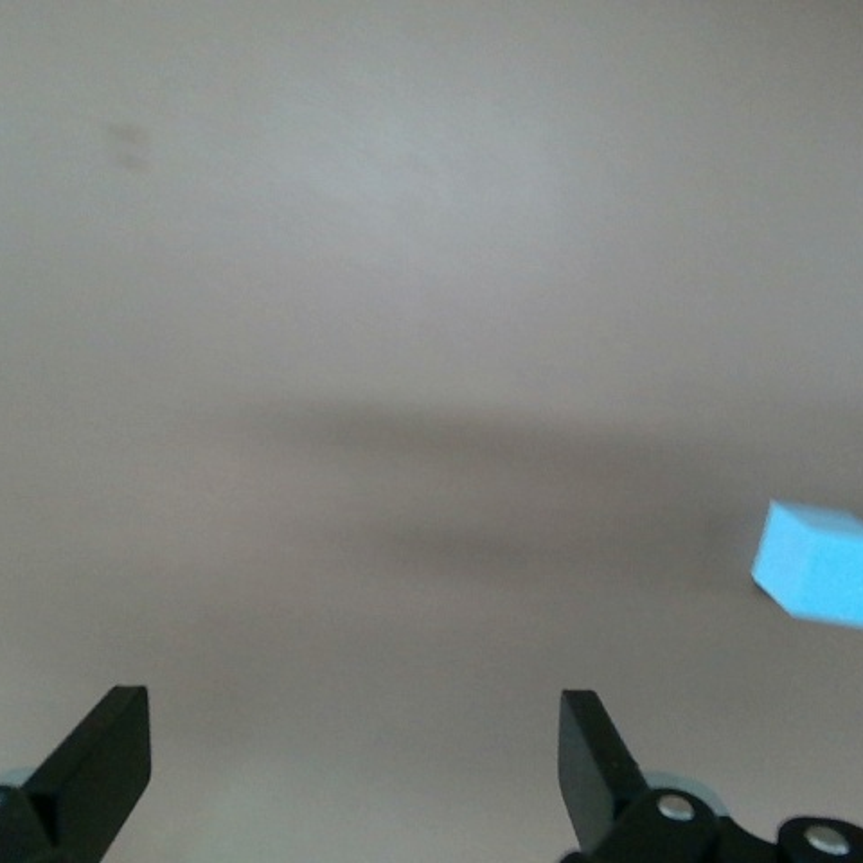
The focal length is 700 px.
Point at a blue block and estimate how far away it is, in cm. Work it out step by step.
Pixel: (824, 565)
Edge pixels: (811, 619), (841, 511)
Span in pixels = √((841 − 811)² + (619 − 511)²) = 112 px
Physical span ≈ 8.2 cm
Distance = focal length × physical span / span in pixels = 700 × 8.2 / 112 = 51.2 cm
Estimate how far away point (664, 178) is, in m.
0.46
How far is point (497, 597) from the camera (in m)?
0.54
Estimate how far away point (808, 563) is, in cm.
46.9
